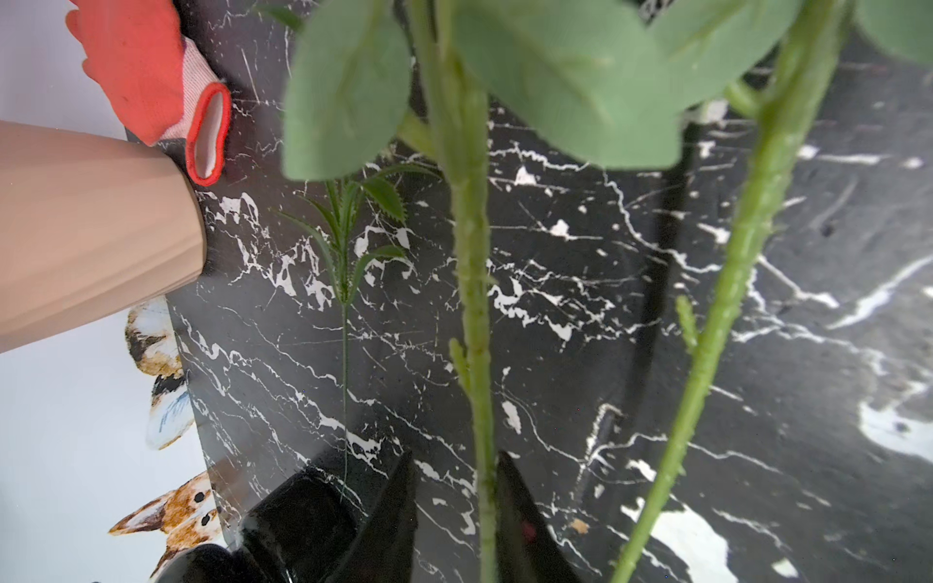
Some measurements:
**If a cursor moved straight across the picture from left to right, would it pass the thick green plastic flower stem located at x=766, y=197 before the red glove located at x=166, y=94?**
no

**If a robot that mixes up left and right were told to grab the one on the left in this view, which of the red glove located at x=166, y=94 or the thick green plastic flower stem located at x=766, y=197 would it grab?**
the thick green plastic flower stem

